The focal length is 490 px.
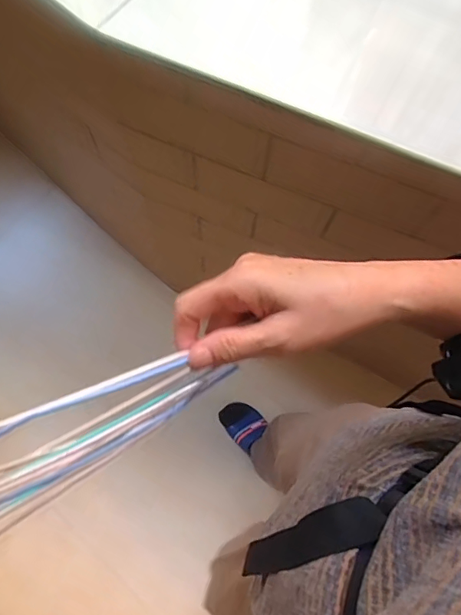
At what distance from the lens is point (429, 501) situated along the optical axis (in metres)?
0.295

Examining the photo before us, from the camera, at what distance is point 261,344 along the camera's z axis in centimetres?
30.0

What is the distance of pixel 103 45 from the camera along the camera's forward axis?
51.0 cm

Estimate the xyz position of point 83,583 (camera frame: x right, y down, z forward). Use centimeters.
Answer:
(-35.7, 67.3, 120.0)

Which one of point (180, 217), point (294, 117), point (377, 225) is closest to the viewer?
point (294, 117)

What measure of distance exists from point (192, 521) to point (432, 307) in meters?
1.126

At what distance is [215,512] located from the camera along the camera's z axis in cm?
127.9

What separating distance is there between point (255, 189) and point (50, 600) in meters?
1.115

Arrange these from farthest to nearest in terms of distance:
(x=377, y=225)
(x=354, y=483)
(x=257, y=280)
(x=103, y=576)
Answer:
(x=103, y=576) → (x=377, y=225) → (x=354, y=483) → (x=257, y=280)

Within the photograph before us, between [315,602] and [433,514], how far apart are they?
0.406 ft

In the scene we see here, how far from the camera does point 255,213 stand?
735 mm

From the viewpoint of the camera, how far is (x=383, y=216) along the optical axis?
62.0 cm

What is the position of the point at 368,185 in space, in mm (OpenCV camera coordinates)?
(158, -140, 566)

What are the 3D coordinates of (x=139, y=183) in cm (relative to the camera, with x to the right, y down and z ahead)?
(-14.6, -19.9, 79.0)

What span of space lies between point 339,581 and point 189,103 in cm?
46.9

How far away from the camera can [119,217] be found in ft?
3.534

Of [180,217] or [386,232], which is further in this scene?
[180,217]

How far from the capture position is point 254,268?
305 millimetres

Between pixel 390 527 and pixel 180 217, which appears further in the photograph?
pixel 180 217

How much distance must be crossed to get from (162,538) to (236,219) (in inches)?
34.97

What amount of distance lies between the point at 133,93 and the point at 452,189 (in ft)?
1.206

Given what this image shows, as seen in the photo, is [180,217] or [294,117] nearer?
[294,117]

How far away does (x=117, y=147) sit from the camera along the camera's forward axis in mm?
725
